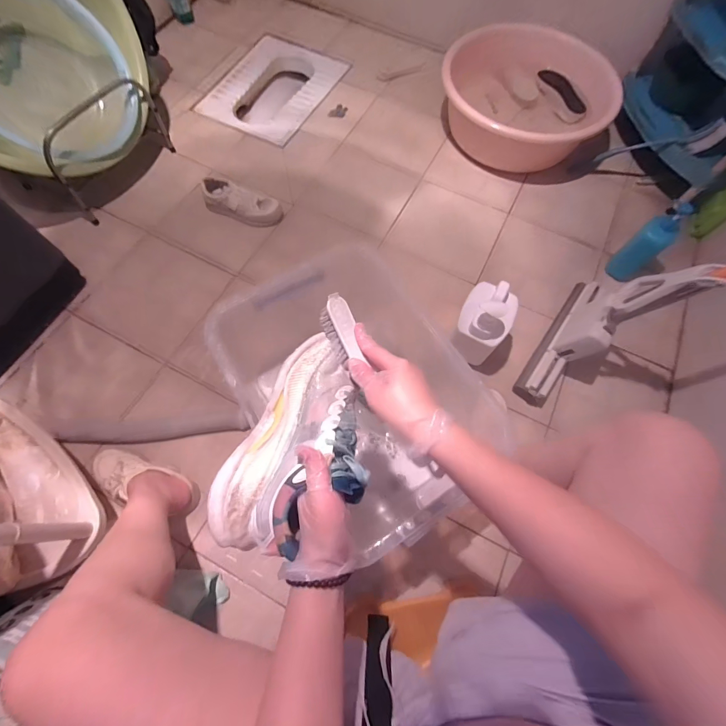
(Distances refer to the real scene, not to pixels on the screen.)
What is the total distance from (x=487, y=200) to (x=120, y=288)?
44.22 inches

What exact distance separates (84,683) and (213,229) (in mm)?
1029

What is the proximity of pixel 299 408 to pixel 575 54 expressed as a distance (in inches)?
55.37

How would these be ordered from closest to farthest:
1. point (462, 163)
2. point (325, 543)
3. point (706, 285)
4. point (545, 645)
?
1. point (325, 543)
2. point (545, 645)
3. point (706, 285)
4. point (462, 163)

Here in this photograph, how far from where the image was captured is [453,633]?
0.46 meters

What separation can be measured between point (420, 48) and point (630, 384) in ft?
4.60

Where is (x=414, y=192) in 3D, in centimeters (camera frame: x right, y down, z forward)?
(16.5, -54.8, 115.7)

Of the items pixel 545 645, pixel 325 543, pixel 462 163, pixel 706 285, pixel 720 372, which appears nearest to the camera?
pixel 325 543

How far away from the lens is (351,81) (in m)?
1.32

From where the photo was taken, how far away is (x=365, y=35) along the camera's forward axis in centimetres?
139.5

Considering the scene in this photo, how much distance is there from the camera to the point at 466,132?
1193mm

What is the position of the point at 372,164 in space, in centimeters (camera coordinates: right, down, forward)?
(3.2, -65.4, 118.8)

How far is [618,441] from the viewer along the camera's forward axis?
42.7 centimetres

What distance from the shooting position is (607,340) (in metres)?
0.77

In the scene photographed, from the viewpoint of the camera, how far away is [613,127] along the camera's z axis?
1.19m

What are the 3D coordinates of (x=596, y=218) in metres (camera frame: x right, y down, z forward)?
(0.725, -0.447, 1.120)

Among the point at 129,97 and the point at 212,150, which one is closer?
the point at 129,97

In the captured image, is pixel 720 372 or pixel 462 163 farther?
pixel 462 163

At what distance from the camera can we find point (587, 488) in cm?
45.9

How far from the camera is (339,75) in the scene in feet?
4.41

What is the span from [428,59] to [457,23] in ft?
0.59

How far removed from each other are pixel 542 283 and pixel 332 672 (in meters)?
1.04

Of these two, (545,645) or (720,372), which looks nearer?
(545,645)
